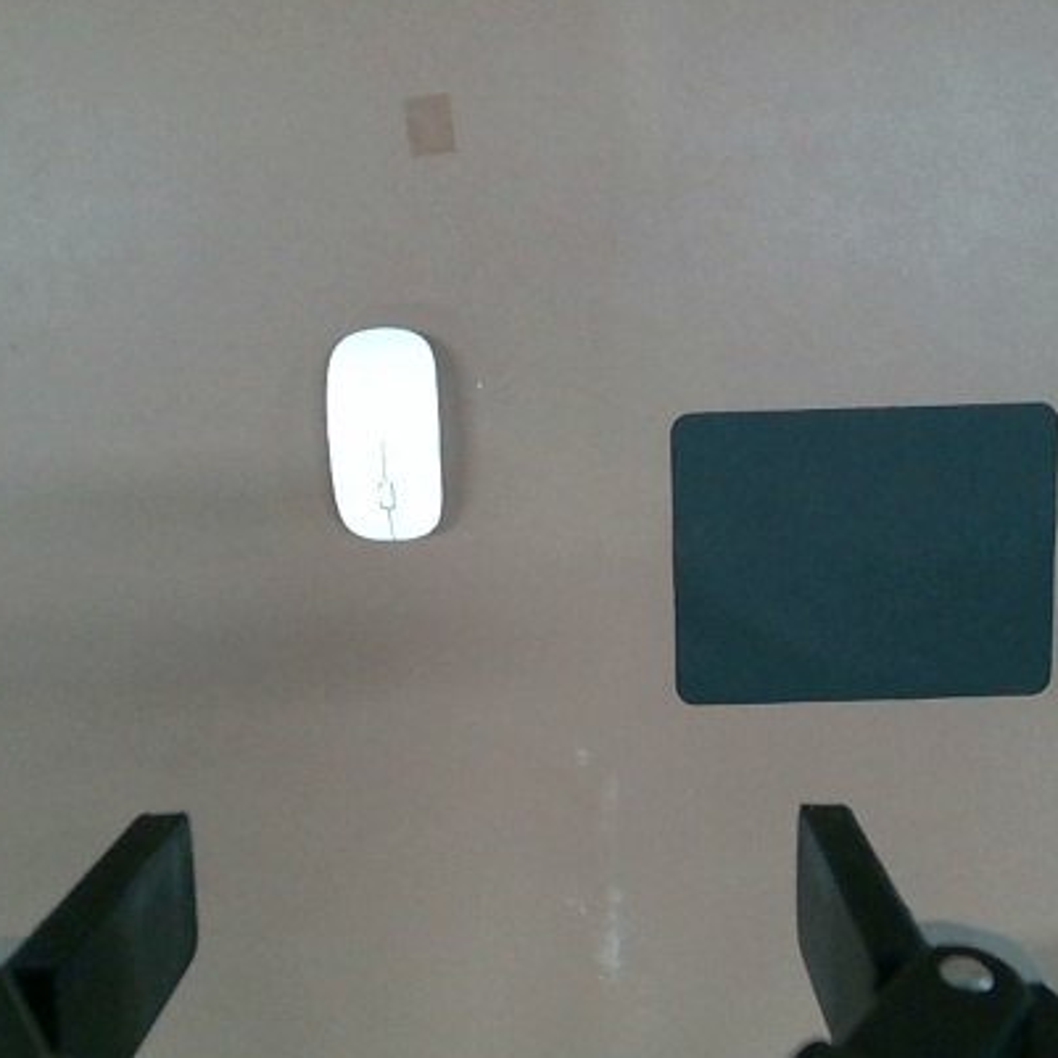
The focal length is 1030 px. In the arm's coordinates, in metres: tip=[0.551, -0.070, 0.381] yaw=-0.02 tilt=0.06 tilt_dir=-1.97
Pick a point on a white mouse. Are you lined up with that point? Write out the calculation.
White mouse: at (383, 375)
Spot straight below the gripper: (561, 455)
Offset right in the image ~ -0.092 m
Offset up in the image ~ 0.044 m
Image right, in the arm's axes = (cos(yaw), sin(yaw)) = (cos(-0.02), sin(-0.02)) = (1.000, -0.020)
Image up, in the arm's axes = (-sin(yaw), cos(yaw)) = (0.020, 1.000)
Move = offset right * image right + offset up * image up = -0.092 * (1.000, -0.020) + 0.044 * (0.020, 1.000) = (-0.091, 0.046) m
Target = tip + move = (0.551, -0.070) + (-0.091, 0.046) = (0.460, -0.024) m
Distance to move = sqrt((-0.091)**2 + 0.046**2) = 0.102 m
Lined up (within 0.02 m)? 0.102 >= 0.02, so no
